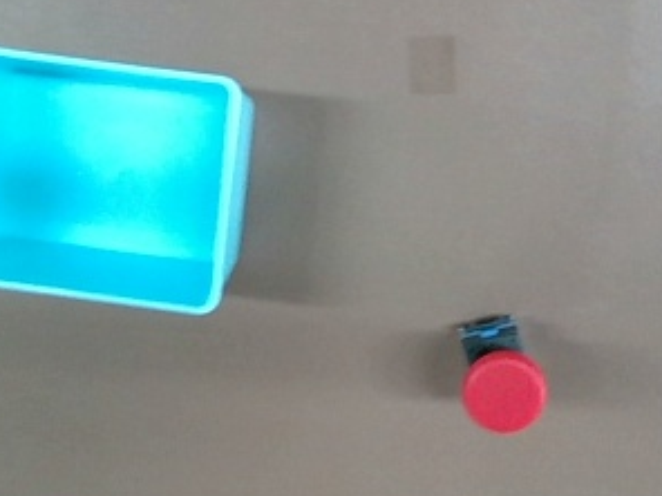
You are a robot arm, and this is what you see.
Width-wise, the red button at pixel <504, 387> comes in at 3.8 cm.
